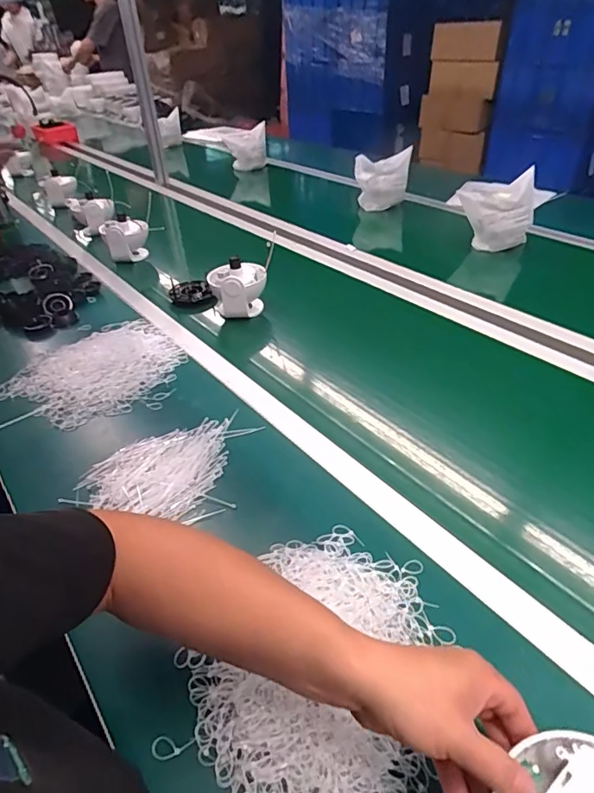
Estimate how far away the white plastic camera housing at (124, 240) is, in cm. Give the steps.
Edge pixels: (99, 231), (148, 231)
True size ≈ 12.7 cm
Size in pixels = 148 - 99 = 49 px
Focal length ≈ 490 px
Depth = focal length × true size / size in pixels = 490 × 12.7 / 49 = 127.0 cm
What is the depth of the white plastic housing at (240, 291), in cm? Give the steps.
Edge pixels: (236, 256), (236, 319)
True size ≈ 12.7 cm
Size in pixels = 319 - 256 = 63 px
Depth = focal length × true size / size in pixels = 490 × 12.7 / 63 = 98.8 cm
